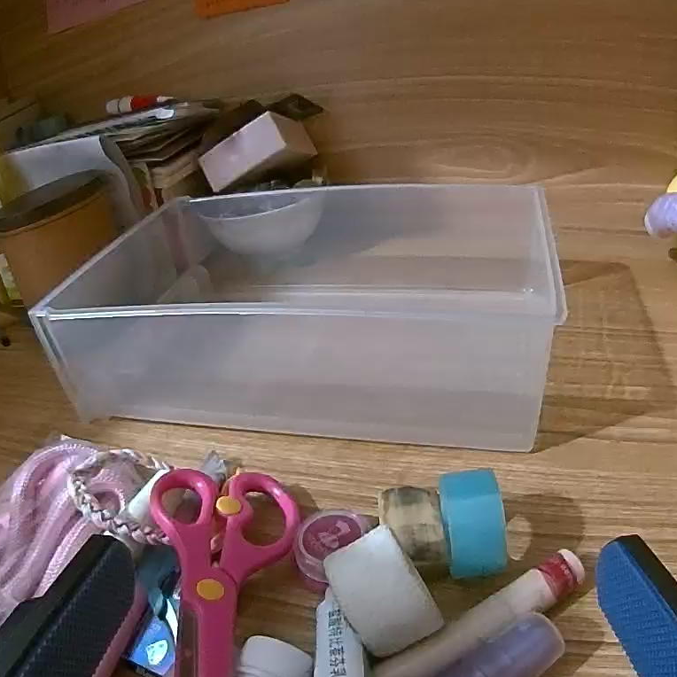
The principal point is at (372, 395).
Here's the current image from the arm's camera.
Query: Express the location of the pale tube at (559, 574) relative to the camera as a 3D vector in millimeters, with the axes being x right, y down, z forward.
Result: (67, 63, 171)
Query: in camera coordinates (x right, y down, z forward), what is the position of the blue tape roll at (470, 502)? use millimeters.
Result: (36, 37, 176)
